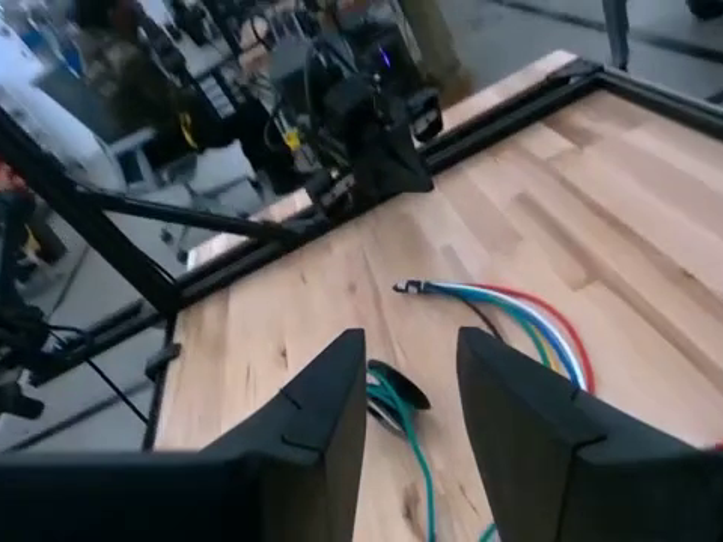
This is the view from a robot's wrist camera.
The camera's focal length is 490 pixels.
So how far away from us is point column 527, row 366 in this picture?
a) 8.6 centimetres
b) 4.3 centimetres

a

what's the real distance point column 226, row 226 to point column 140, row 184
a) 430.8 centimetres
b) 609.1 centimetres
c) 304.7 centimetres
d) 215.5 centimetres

d

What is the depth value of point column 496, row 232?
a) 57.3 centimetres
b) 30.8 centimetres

a

